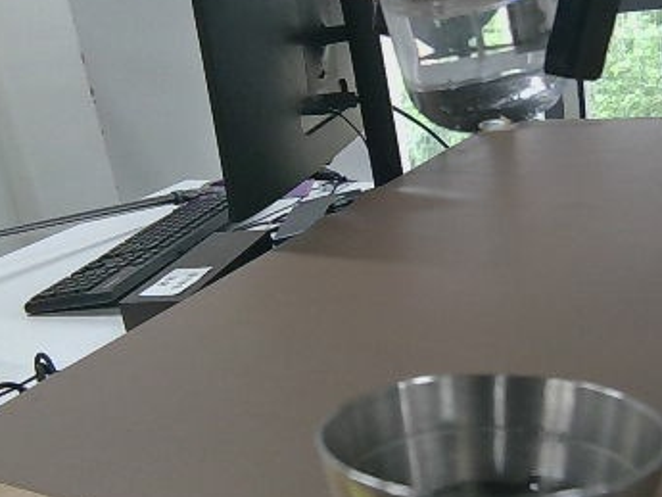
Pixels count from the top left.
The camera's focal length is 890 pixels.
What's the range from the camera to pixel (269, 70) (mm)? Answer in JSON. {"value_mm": 1013}
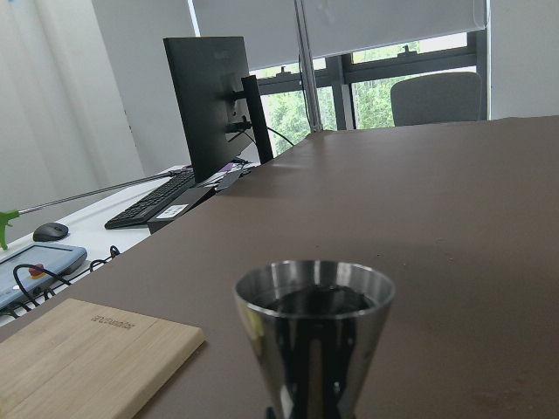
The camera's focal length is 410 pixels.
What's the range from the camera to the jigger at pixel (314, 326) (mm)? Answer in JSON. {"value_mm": 100}
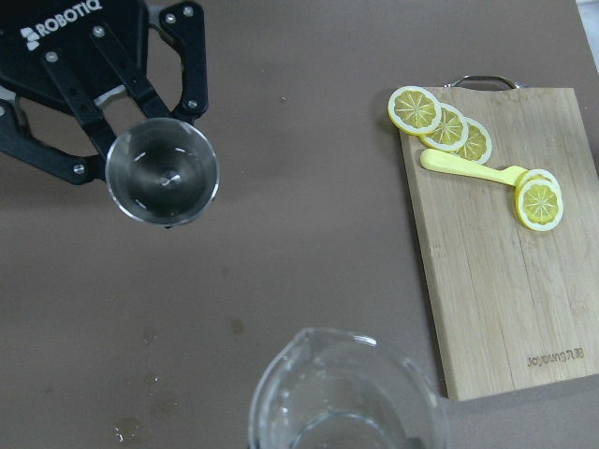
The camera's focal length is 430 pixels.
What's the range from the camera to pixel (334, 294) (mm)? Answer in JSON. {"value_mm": 420}
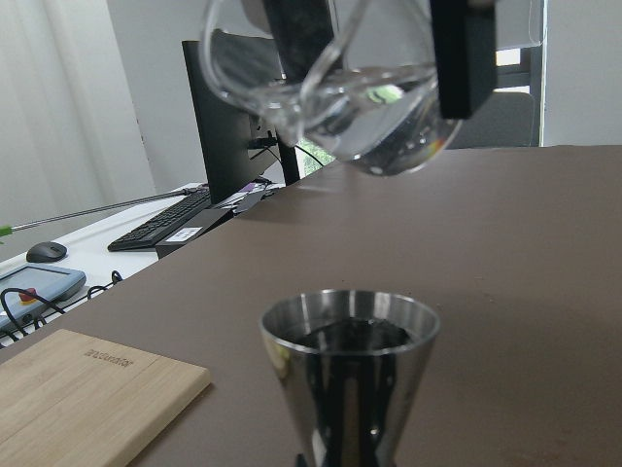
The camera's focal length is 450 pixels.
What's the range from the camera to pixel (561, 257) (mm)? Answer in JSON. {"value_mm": 580}
